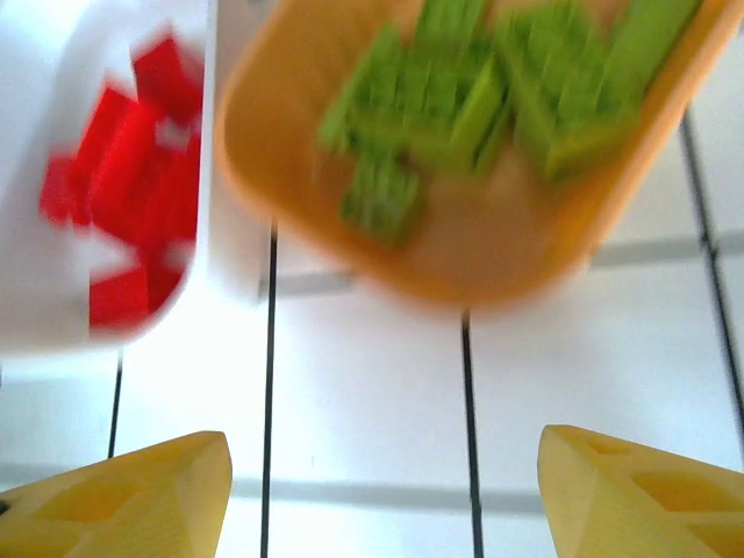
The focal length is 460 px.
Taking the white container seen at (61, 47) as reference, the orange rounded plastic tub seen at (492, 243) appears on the right side in the photo.
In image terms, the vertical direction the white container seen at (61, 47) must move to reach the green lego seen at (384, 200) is down.
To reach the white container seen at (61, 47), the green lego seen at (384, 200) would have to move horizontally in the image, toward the left.
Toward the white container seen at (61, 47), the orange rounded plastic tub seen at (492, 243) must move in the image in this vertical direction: up.
